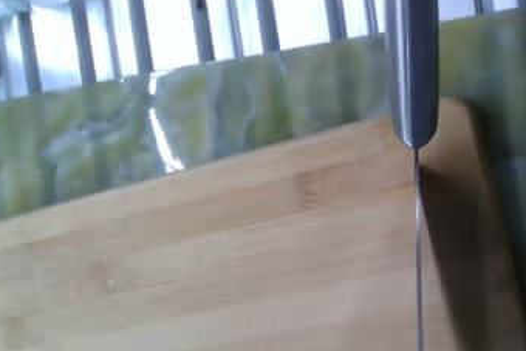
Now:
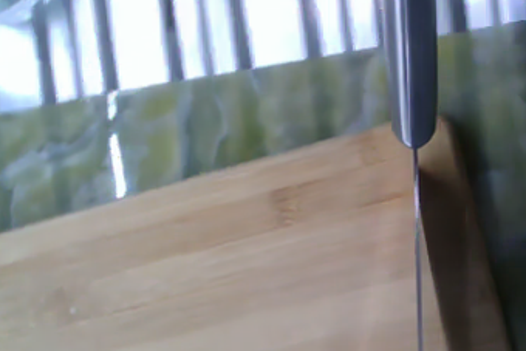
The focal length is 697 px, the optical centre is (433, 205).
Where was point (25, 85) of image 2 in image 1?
[67, 65]
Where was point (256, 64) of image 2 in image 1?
[281, 46]
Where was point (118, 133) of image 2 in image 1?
[154, 113]
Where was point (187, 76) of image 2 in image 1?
[218, 58]
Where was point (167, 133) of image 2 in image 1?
[198, 114]
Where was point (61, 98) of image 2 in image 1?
[99, 78]
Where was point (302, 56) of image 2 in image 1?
[328, 38]
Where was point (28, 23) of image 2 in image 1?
[67, 5]
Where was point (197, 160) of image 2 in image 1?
[227, 141]
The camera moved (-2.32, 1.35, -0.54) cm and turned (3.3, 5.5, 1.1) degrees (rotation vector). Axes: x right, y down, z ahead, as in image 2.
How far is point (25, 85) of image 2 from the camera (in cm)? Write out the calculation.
In image 1: (67, 65)
Lens distortion: small
Corrected for the turn = (67, 65) rotated by (-3.3, -5.5, -1.1) degrees = (-21, 108)
Disparity in x = -21 - 25 = -46 px
Pixels from centre = -21 - 433 = -454 px
Depth = (focal length · move right - pixels from centre · move ahead) / disparity = (697 · (-2.32) - (-454) · (-0.54)) / (-46) = (-1617.04 - 245.16) / (-46) = -1862.2 / (-46) = 40.5 cm
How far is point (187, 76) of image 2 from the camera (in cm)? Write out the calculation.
In image 1: (218, 58)
Lens distortion: small
Corrected for the turn = (218, 58) rotated by (-3.3, -5.5, -1.1) degrees = (142, 100)
Disparity in x = 142 - 187 = -45 px
Pixels from centre = 142 - 433 = -291 px
Depth = (focal length · move right - pixels from centre · move ahead) / disparity = (697 · (-2.32) - (-291) · (-0.54)) / (-45) = (-1617.04 - 157.14) / (-45) = -1774.18 / (-45) = 39.4 cm
